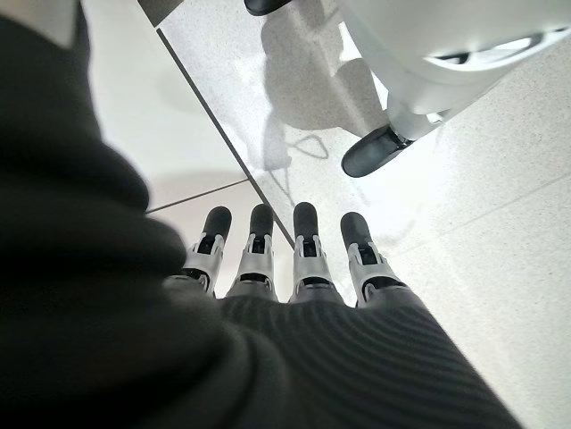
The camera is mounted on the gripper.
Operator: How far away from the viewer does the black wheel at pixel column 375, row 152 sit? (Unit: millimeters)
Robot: 486 millimeters.
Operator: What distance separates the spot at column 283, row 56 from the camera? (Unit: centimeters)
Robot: 52.5 centimeters.
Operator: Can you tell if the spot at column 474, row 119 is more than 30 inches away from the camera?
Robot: No.
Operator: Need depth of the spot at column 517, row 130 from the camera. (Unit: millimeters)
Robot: 465 millimeters.
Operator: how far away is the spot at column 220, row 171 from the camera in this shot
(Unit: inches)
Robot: 17.1 inches.
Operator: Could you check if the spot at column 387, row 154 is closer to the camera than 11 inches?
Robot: No.
